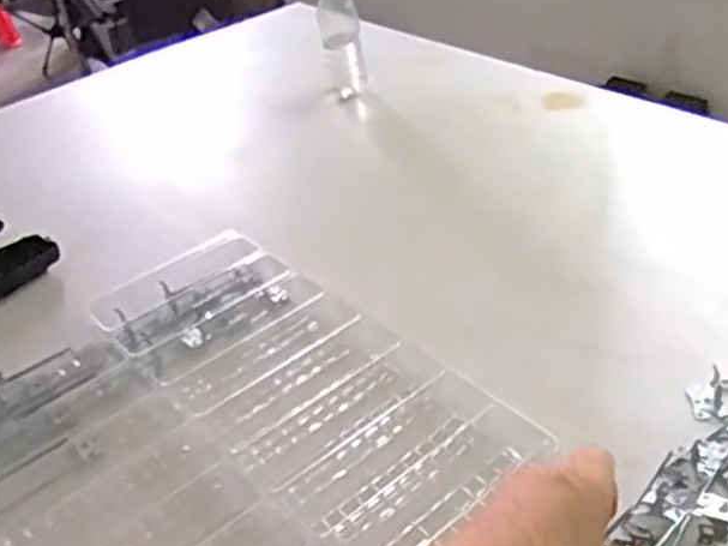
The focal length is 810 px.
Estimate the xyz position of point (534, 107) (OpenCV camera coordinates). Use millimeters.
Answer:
(211, -204, 990)

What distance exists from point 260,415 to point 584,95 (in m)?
0.602

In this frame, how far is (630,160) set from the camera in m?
0.879

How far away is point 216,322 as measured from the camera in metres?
0.718

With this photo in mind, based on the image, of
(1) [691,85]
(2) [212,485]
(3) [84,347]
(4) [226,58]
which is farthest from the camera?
(1) [691,85]

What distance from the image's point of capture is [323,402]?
24.56 inches

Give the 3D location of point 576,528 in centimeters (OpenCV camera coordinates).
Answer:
(10.0, 12.1, 37.2)

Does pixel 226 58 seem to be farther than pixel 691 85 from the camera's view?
No

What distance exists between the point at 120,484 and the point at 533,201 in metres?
0.475

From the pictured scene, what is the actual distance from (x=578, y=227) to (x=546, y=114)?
25.0cm

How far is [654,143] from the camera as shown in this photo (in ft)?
2.944

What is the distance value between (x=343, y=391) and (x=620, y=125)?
0.519 metres

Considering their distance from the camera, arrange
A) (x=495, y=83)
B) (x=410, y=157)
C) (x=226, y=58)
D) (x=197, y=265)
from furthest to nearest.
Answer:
1. (x=226, y=58)
2. (x=495, y=83)
3. (x=410, y=157)
4. (x=197, y=265)

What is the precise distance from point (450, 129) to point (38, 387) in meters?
0.521

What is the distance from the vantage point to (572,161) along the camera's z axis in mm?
888

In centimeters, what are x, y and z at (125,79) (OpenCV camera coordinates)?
(-35.2, -28.7, 124.4)

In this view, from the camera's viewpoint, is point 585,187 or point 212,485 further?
point 585,187

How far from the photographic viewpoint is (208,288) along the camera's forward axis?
77.2 centimetres

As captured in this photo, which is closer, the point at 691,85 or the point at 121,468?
the point at 121,468

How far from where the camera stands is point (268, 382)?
0.654m

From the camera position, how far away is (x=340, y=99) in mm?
1101

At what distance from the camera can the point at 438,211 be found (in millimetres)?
858

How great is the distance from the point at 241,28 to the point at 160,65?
178mm
